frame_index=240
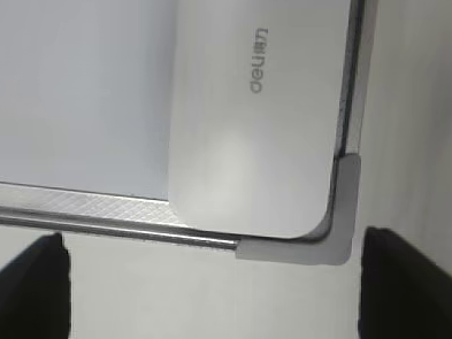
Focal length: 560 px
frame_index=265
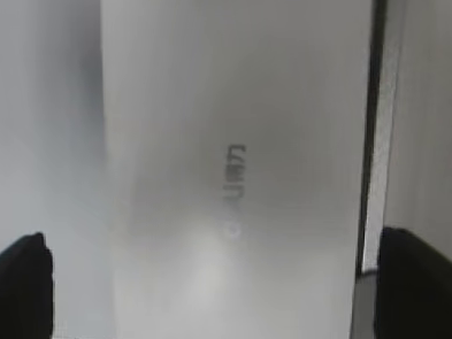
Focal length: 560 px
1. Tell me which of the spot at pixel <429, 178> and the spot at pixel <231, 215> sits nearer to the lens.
spot at pixel <231, 215>
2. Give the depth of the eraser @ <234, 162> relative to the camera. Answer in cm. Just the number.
14.4
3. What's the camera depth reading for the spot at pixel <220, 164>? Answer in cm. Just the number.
14.4
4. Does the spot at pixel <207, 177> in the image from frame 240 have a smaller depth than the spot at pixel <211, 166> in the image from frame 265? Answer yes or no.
no
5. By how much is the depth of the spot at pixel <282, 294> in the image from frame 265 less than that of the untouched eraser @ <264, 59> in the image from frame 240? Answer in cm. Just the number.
5.6
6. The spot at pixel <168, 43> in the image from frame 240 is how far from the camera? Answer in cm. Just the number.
23.5
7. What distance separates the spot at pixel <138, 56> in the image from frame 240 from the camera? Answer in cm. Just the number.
23.6
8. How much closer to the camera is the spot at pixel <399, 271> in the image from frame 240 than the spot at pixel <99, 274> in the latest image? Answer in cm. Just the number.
8.3
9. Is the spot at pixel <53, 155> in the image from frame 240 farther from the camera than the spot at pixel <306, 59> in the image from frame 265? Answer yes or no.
yes
